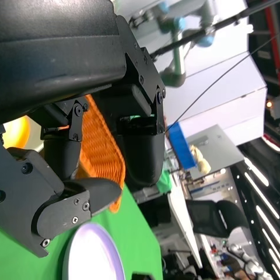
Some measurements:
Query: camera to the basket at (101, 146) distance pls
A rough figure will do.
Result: 54 cm
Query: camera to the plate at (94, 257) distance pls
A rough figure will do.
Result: 44 cm
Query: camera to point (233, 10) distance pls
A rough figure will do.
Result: 167 cm
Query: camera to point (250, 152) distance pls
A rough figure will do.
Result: 542 cm
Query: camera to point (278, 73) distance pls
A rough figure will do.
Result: 397 cm
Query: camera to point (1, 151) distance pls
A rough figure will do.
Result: 7 cm
